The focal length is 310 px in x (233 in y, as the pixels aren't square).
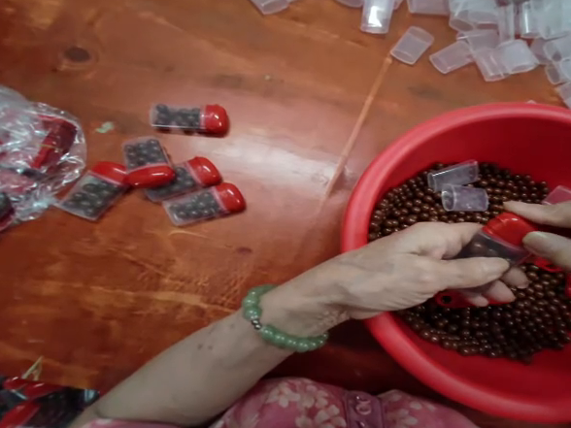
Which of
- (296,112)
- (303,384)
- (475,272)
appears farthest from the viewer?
(296,112)

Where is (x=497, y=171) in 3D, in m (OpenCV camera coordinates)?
(0.242, -0.065, 0.318)

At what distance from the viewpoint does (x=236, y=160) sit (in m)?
0.350

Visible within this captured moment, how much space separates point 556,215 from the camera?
0.441 ft

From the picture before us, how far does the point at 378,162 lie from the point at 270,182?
0.471 ft

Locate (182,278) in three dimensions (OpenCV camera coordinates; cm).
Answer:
(-9.6, 8.3, 33.1)

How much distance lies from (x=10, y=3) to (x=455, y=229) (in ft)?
1.689

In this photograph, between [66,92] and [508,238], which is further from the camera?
[66,92]

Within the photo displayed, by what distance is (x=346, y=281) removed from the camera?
0.501ft

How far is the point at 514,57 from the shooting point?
1.154 ft

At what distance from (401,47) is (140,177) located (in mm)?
357

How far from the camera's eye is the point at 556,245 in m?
0.140

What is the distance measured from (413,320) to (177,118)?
0.350m

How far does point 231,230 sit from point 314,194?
99 millimetres

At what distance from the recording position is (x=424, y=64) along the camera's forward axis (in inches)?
14.45

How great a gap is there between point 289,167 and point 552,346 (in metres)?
0.350

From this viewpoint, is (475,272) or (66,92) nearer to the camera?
(475,272)

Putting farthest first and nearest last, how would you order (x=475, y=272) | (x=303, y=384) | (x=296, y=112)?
(x=296, y=112) → (x=303, y=384) → (x=475, y=272)

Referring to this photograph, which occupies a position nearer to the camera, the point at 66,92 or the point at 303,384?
the point at 303,384

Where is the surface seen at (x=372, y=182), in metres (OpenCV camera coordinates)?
(0.065, -0.031, 0.226)

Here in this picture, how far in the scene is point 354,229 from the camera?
0.220 m

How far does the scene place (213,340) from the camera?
207mm

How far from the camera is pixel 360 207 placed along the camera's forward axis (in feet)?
0.733
